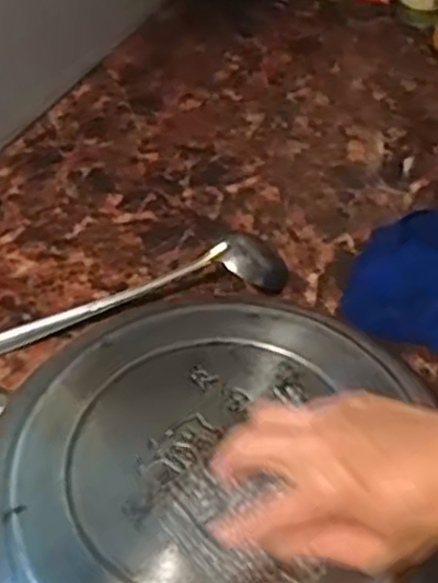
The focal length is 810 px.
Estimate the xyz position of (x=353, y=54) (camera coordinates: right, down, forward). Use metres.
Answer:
(0.158, -0.279, 0.937)

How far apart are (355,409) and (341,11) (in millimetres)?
755

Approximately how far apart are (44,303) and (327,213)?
0.885ft

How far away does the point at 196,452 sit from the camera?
1.497ft

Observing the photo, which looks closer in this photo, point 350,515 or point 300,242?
point 350,515

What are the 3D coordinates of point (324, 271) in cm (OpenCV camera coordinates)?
(9.2, -1.8, 70.1)

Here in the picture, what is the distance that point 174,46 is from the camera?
0.953m

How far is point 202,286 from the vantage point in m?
0.684

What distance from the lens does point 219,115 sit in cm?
85.6

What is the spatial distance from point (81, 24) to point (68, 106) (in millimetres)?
163

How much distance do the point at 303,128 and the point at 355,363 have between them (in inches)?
15.85

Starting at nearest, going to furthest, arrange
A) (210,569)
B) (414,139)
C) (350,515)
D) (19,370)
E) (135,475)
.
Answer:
1. (350,515)
2. (210,569)
3. (135,475)
4. (19,370)
5. (414,139)

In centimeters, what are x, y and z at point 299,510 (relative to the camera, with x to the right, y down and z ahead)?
(3.7, 9.9, 37.1)

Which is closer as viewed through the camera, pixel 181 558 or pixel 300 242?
pixel 181 558

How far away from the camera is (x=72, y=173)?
793 millimetres

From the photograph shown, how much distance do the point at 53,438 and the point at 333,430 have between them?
0.549 feet

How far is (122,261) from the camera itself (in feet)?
2.333

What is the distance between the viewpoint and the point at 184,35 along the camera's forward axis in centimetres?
97.2

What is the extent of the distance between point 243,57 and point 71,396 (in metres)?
0.582

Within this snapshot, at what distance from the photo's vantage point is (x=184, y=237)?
73.0 cm

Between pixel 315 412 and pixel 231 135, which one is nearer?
pixel 315 412

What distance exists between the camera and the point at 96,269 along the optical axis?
705mm

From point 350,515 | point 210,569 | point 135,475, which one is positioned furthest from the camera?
point 135,475
